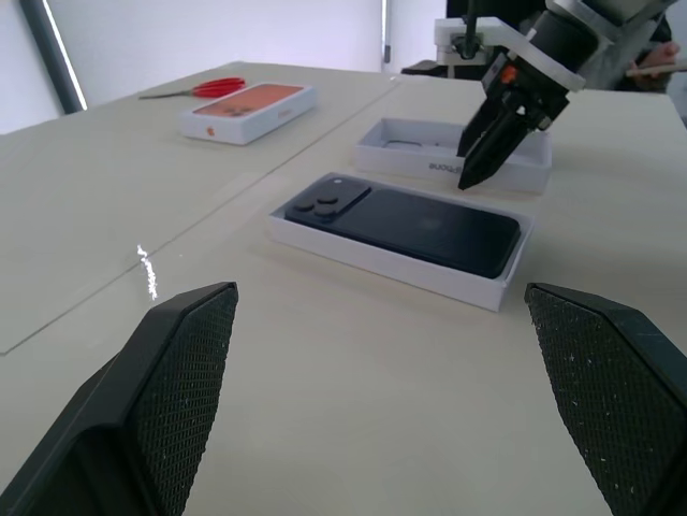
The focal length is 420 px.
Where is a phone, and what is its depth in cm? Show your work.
Pixel: (437, 226)
Edge pixels: (300, 195), (512, 251)
Size in pixels = sqrt((512 - 300)^2 + (251 - 195)^2) = 219 px
True size: about 16.0 cm
Depth = focal length * true size / size in pixels = 420 * 16.0 / 219 = 30.7 cm
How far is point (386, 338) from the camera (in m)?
0.231
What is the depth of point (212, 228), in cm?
33.8
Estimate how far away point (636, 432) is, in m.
0.066
